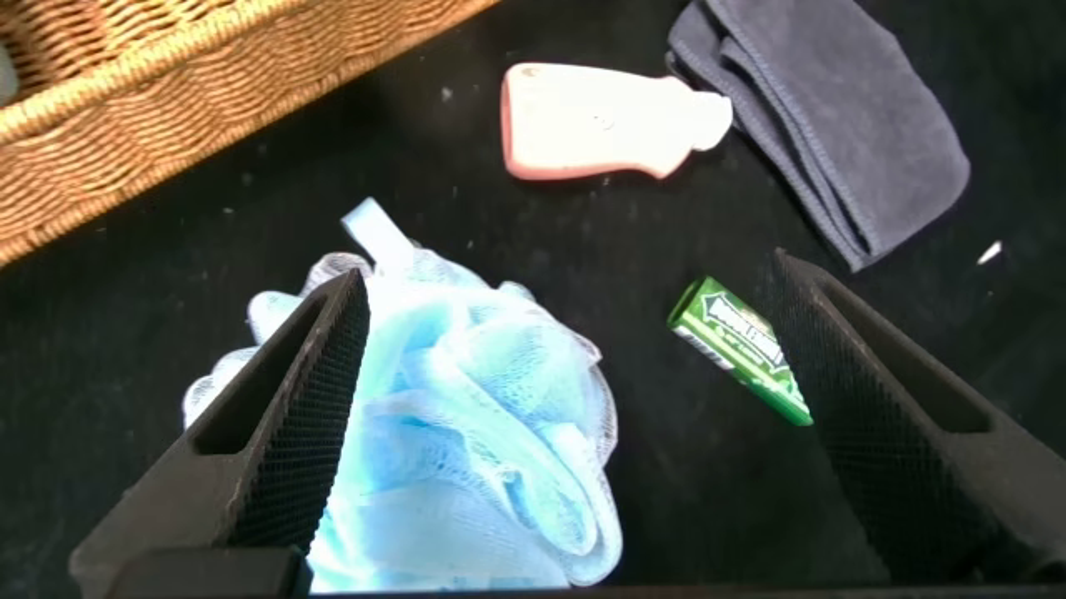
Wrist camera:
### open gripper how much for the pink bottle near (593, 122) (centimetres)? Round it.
I'd put it at 5 centimetres.

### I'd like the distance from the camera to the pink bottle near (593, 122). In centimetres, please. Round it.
It's about 25 centimetres away.

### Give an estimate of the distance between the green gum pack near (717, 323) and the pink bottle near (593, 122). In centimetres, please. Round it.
Close to 11 centimetres.

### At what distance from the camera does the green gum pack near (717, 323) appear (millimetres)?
About 248 millimetres.

